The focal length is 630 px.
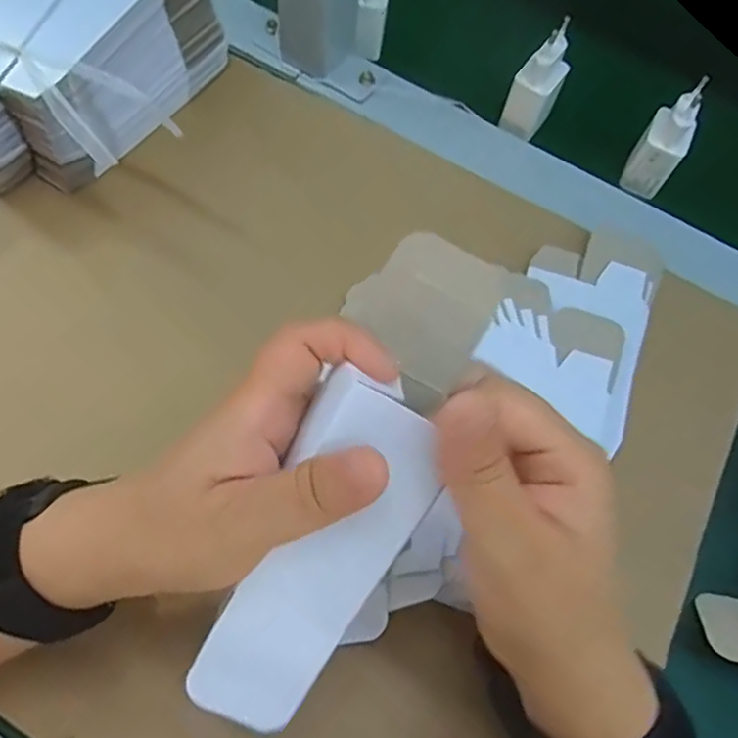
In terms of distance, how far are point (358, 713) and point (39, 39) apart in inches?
14.97

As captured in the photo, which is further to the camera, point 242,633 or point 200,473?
point 242,633

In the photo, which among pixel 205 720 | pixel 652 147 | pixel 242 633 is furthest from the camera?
pixel 652 147

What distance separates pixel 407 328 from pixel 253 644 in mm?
124

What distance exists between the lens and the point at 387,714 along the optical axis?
295 mm

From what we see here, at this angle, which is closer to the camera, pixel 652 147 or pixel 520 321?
pixel 520 321

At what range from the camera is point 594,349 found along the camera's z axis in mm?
359

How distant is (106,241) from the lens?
0.397m

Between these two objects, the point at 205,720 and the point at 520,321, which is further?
the point at 520,321

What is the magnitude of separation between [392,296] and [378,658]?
191mm

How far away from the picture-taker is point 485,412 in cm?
17.6

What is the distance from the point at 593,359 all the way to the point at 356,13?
294 millimetres

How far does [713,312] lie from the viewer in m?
0.391

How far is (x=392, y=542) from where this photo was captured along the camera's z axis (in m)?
0.211

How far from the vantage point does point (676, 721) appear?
20.1 centimetres

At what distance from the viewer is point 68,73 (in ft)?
1.073

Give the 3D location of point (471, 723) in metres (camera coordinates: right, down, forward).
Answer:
(0.046, 0.160, 0.283)

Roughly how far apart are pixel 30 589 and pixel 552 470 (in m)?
0.180

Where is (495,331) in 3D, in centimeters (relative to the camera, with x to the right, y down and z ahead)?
(7.2, -2.1, 35.7)

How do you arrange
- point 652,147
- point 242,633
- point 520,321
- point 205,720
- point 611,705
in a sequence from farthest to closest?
point 652,147 → point 520,321 → point 205,720 → point 242,633 → point 611,705

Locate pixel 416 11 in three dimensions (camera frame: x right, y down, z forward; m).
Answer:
(0.056, -0.423, 0.742)

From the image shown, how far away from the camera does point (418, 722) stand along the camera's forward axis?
0.950 feet
